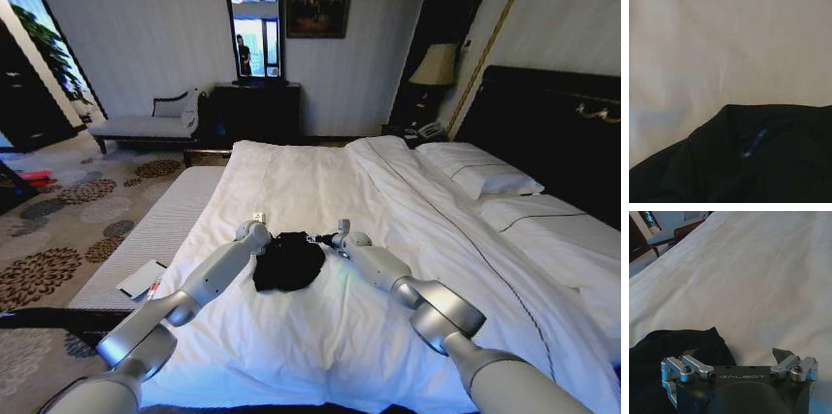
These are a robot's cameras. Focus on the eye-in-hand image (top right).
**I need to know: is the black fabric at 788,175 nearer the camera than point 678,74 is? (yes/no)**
yes

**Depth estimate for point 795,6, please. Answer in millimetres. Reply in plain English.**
Relative to the camera, point 795,6 sits at a depth of 396 mm.

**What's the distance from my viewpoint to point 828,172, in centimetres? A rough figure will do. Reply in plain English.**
Relative to the camera, point 828,172 sits at a depth of 24 cm.

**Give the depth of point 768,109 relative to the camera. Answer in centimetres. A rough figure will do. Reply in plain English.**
In camera coordinates, point 768,109 has a depth of 28 cm.

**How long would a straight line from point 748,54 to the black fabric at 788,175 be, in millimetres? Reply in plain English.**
distance from point 748,54 to the black fabric at 788,175 is roughly 134 mm

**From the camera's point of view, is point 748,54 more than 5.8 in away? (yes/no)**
yes

